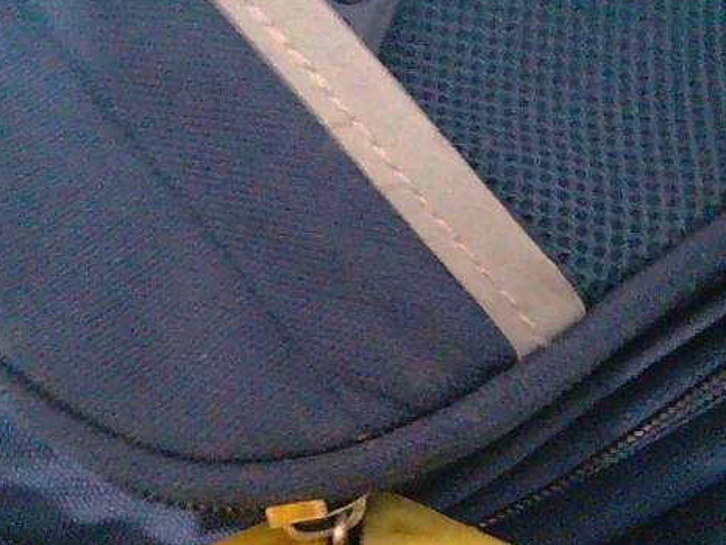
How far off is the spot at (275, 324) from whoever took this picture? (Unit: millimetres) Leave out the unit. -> 90
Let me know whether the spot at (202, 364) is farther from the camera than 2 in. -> Yes.
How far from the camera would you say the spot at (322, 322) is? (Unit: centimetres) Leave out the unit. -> 9.1
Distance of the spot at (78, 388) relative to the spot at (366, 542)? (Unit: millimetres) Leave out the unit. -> 46
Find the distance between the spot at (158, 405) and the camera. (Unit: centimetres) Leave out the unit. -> 8.5
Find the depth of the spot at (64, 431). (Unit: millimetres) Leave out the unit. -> 85
